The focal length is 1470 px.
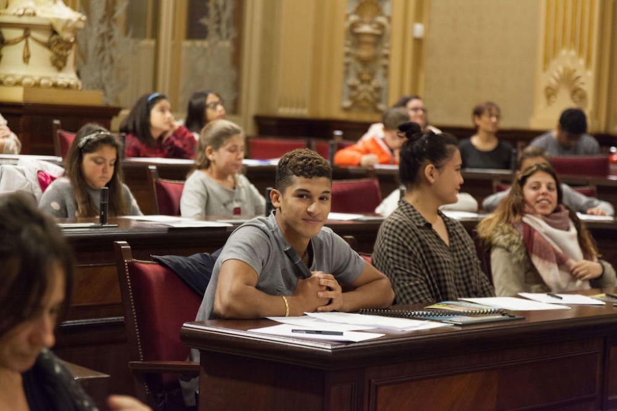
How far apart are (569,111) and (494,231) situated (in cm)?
581

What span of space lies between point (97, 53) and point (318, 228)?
27.4 feet

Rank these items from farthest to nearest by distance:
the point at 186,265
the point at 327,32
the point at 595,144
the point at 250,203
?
the point at 327,32 > the point at 595,144 > the point at 250,203 > the point at 186,265

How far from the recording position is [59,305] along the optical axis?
1829 millimetres

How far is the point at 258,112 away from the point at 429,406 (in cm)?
1094

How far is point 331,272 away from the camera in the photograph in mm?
4135

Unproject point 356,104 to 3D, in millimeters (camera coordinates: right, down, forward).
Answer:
(481, -1018, 14800)

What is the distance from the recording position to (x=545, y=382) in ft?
13.0

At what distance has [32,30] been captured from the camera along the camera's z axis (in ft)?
30.2

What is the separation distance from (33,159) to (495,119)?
5.45 m

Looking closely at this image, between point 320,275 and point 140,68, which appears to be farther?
point 140,68

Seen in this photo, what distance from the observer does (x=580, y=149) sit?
11.3 meters

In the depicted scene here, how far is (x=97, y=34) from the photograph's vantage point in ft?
39.1

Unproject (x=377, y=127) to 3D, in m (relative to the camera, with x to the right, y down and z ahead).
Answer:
(0.51, -0.58, 10.88)

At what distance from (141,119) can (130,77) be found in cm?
337

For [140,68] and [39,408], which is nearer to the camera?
[39,408]

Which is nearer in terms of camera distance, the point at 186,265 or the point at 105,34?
the point at 186,265

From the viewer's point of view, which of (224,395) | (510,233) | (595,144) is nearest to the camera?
(224,395)

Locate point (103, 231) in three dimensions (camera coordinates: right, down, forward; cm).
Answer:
(-73, 9, 523)

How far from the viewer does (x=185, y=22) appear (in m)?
13.3

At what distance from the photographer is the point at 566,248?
5.72 m

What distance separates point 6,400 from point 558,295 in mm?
2931

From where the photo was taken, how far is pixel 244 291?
142 inches
